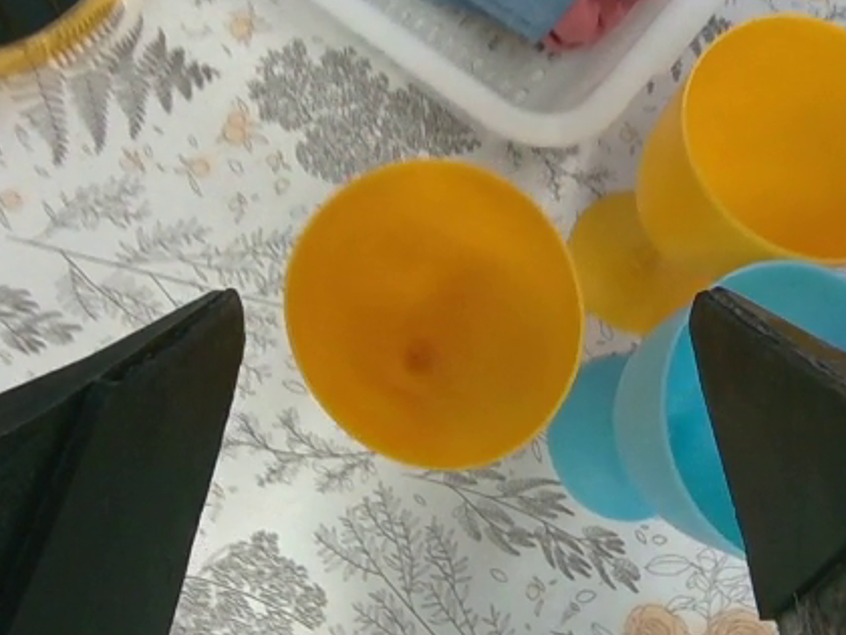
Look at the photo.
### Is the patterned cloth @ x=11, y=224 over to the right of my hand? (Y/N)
N.

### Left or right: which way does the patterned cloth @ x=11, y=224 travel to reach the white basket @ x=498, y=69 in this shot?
Right.

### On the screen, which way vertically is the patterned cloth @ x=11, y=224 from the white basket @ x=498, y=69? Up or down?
Down.

